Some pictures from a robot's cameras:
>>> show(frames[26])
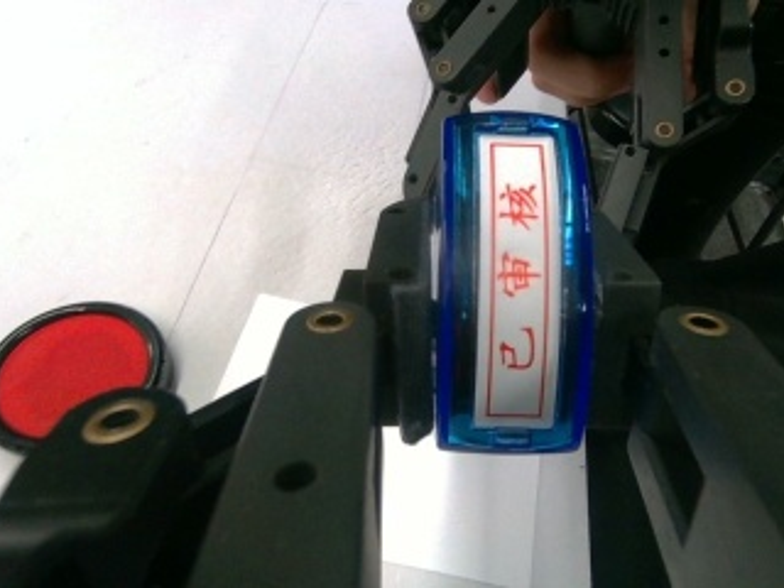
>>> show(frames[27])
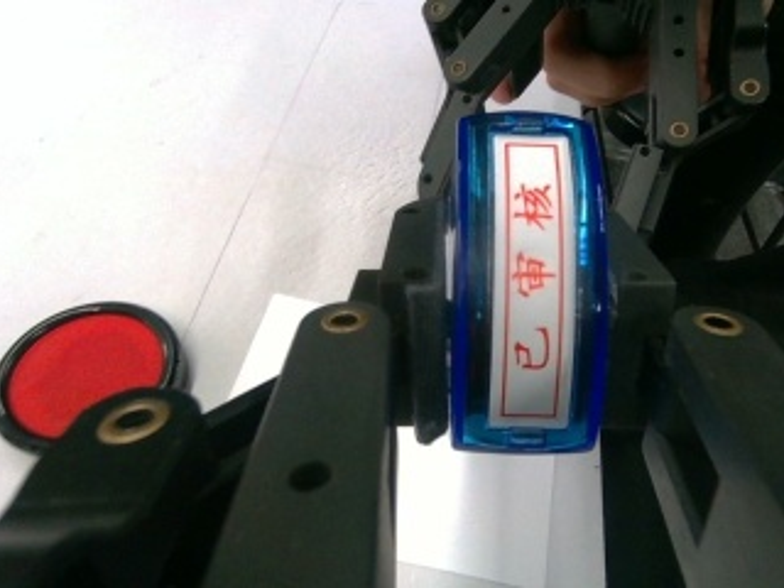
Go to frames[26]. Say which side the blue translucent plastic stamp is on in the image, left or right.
right
